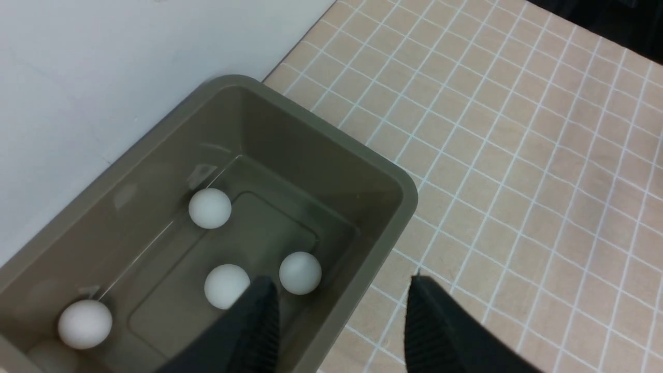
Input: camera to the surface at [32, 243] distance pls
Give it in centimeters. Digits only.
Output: 35.3
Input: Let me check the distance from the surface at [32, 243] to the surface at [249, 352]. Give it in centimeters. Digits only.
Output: 34.2
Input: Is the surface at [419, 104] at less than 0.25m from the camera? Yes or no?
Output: no
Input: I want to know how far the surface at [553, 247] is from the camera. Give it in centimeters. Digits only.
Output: 51.5
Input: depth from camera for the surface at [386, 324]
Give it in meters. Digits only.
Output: 0.451
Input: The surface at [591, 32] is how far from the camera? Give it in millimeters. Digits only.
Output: 699
